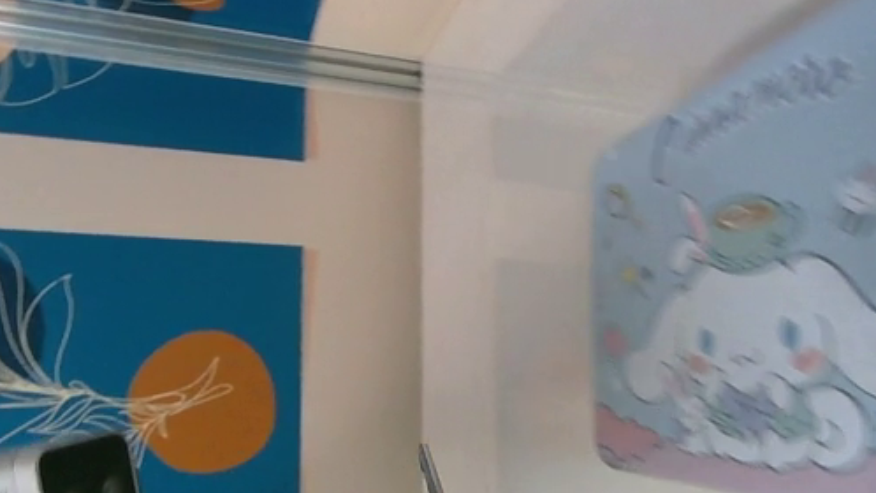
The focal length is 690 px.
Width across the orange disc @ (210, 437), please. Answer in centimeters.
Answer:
Probably around 14.9 centimetres.
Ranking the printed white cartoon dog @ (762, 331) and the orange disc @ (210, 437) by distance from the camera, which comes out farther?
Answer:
The orange disc sits farther back.
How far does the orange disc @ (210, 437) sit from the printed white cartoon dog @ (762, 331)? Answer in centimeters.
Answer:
70.7 centimetres or so.
